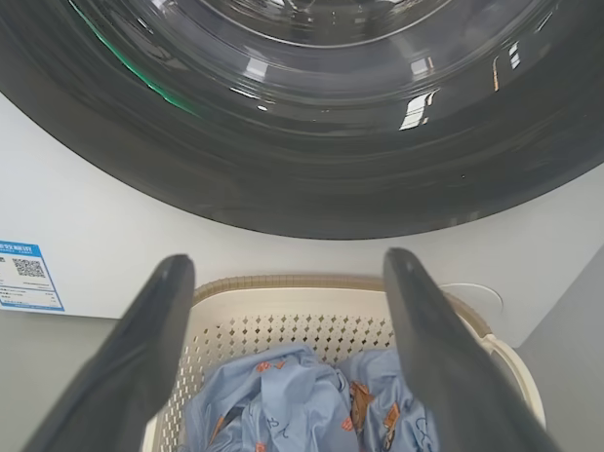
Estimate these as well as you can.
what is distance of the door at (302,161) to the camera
It's 317 mm away.
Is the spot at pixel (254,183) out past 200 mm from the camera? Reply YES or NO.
YES
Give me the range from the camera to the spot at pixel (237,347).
It's 472 mm away.
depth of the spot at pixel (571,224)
The camera is 405 mm from the spot at pixel (571,224).
